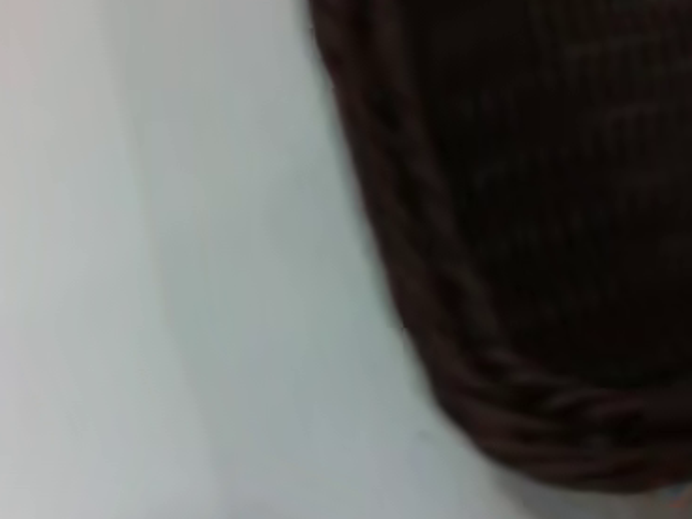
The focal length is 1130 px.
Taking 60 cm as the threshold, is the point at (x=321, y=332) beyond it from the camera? No
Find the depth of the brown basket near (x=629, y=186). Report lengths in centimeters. Around 30.0 cm
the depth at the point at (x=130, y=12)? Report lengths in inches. Around 12.6 in
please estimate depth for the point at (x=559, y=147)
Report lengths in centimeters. Around 30.3 cm
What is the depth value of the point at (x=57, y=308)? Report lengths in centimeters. Around 28.8 cm
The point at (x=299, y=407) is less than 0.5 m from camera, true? Yes
